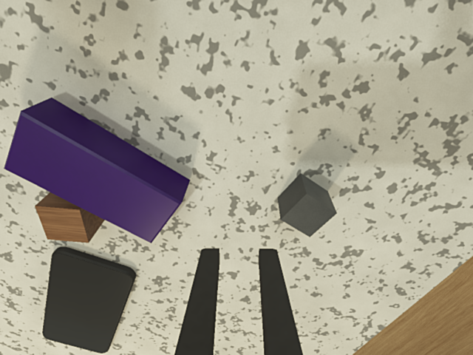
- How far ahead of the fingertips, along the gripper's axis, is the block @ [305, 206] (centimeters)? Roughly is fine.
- 7 cm
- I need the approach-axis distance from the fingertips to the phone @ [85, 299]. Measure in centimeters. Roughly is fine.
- 10 cm
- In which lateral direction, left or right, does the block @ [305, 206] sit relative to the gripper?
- right
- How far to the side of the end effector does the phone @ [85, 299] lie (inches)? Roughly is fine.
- left 6 in
